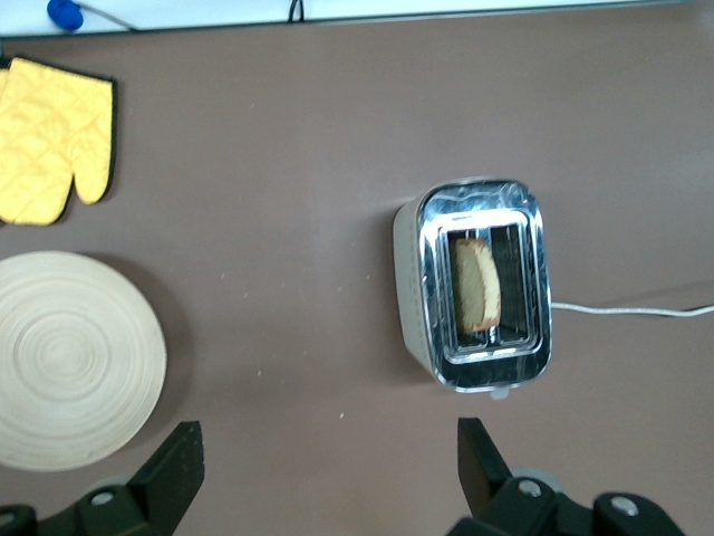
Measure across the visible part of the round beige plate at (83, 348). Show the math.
Actual size ≈ 30.4 cm
Edges: (83, 257), (83, 465)
Apparent size = 465 − 257 = 208 px
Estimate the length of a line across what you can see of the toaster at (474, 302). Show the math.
Actual size ≈ 24.6 cm
Edges: (460, 180), (484, 390)
Apparent size = √((484 − 460)² + (390 − 180)²) = 211 px
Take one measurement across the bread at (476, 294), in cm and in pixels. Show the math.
Actual size ≈ 9.9 cm
Edges: (471, 239), (480, 329)
Apparent size = √((480 − 471)² + (329 − 239)²) = 90 px
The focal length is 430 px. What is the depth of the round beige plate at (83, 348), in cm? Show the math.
Depth = focal length × actual size ÷ apparent size = 430 × 30.4 ÷ 208 = 62.8 cm
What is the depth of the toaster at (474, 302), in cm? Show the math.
Depth = focal length × actual size ÷ apparent size = 430 × 24.6 ÷ 211 = 50.1 cm
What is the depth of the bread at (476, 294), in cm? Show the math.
Depth = focal length × actual size ÷ apparent size = 430 × 9.9 ÷ 90 = 47.3 cm
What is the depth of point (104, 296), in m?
0.61
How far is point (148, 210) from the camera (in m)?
0.64
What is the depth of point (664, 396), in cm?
72.7
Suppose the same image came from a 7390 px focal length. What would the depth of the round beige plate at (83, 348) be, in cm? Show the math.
Depth = focal length × actual size ÷ apparent size = 7390 × 30.4 ÷ 208 = 1080.1 cm
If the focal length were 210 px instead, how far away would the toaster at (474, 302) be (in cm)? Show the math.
Depth = focal length × actual size ÷ apparent size = 210 × 24.6 ÷ 211 = 24.5 cm
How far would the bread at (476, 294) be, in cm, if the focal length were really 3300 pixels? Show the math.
Depth = focal length × actual size ÷ apparent size = 3300 × 9.9 ÷ 90 = 363.0 cm
